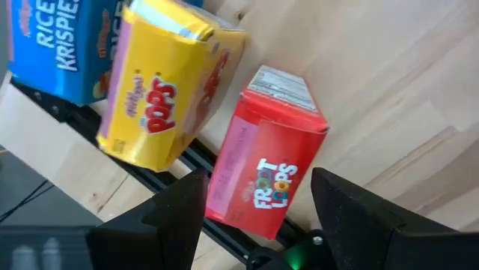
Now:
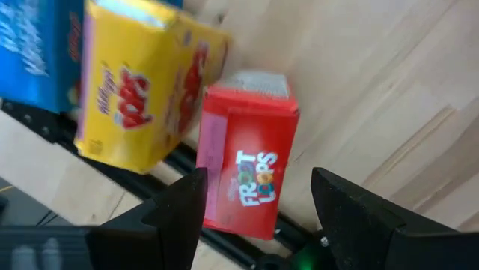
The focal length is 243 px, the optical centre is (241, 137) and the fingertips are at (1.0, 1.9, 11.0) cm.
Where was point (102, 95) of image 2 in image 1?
[130, 99]
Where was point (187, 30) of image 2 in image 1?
[217, 41]
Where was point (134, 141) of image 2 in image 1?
[156, 143]
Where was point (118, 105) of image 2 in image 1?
[145, 110]
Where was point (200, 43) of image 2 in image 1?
[224, 49]
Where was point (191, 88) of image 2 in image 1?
[210, 90]
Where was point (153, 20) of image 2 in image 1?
[188, 34]
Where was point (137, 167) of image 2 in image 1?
[155, 166]
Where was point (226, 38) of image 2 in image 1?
[245, 37]
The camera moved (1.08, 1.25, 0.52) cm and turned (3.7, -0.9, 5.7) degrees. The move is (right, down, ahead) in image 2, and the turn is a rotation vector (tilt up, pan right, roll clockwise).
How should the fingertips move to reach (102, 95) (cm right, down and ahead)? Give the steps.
Same point in image 1: (130, 99)
Lens distortion: small
Without the rotation = (130, 99) rotated by (-3.7, 0.9, -5.7) degrees = (133, 126)
Shift in x = 133 - 102 = 31 px
Pixels from centre = 133 - 241 = -108 px
Depth = (focal length * move right - pixels from centre * move ahead) / shift = (243 * 1.08 - (-108) * 0.52) / 31 = (262.44 - (-56.16)) / 31 = 318.6 / 31 = 10.3 cm
Right of the camera = (x - centre x) * depth / focal length = (102 - 241) * 10.3 / 243 = -5.9 cm
Down from the camera = (y - centre y) * depth / focal length = (95 - 137) * 10.3 / 243 = -1.8 cm
From the fingertips = (right, down, depth) - fingertips = (-5.9, -1.8, 10.3) - (1.0, 1.9, 11.0) = (-6.9, -3.7, -0.7) cm
Would the fingertips close on that exact spot? no
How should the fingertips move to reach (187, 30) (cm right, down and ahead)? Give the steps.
Same point in image 1: (217, 41)
Lens distortion: small
Without the rotation = (217, 41) rotated by (-3.7, 0.9, -5.7) degrees = (213, 61)
Shift in y = 61 - 30 = 31 px
Pixels from centre = 61 - 137 = -76 px
Depth = (focal length * move down - pixels from centre * move ahead) / shift = (243 * 1.25 - (-76) * 0.52) / 31 = (303.75 - (-39.52)) / 31 = 343.27 / 31 = 11.1 cm
Right of the camera = (x - centre x) * depth / focal length = (187 - 241) * 11.1 / 243 = -2.5 cm
Down from the camera = (y - centre y) * depth / focal length = (30 - 137) * 11.1 / 243 = -4.9 cm
From the fingertips = (right, down, depth) - fingertips = (-2.5, -4.9, 11.1) - (1.0, 1.9, 11.0) = (-3.5, -6.8, 0.1) cm
Would the fingertips close on that exact spot? no
